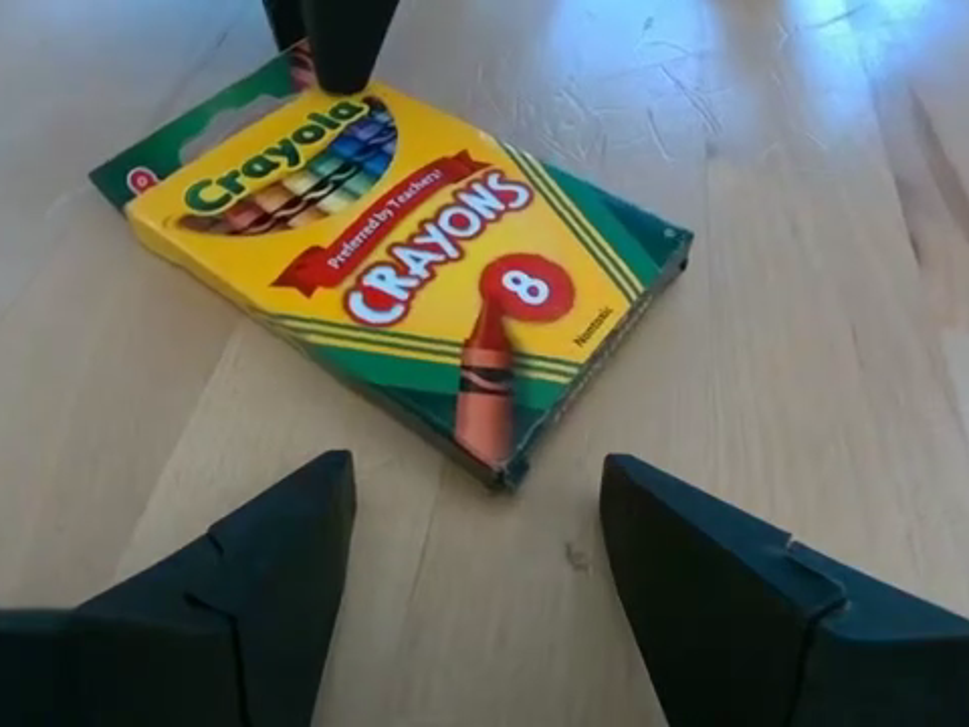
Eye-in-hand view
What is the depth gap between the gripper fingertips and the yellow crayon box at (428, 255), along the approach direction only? 3.0 centimeters
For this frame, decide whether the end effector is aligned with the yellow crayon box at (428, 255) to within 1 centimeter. No
